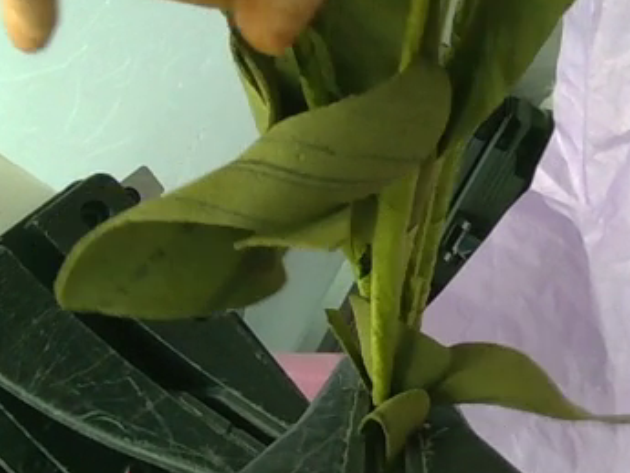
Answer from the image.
Q1. quick q: pixel 4,55 under 1.8 m from the cam?
A1. Yep.

Q2. Which has more distance from the camera: pixel 6,466 or pixel 194,163?
A2. Pixel 194,163.

Q3. ok so pixel 353,426 and pixel 218,125, which one is further away from the camera in this shot
A3. Pixel 218,125.

Q4. Quick one: depth of pixel 245,442, in metres?
A4. 0.164 m.

Q5. what depth is pixel 579,119 at
(in metres)
A5. 0.489 m.

